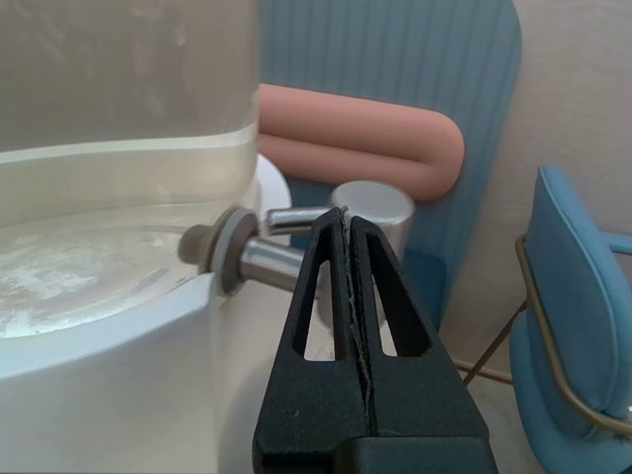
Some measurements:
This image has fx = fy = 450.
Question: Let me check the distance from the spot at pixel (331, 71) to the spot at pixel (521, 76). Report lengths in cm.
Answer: From the spot at pixel (331, 71) to the spot at pixel (521, 76) it is 42.0 centimetres.

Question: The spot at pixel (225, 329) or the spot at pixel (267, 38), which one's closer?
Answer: Of the spot at pixel (225, 329) and the spot at pixel (267, 38), the one nearer the lens is the spot at pixel (225, 329).

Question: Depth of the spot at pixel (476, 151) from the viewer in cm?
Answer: The estimated depth of the spot at pixel (476, 151) from the camera is 107.3 centimetres.

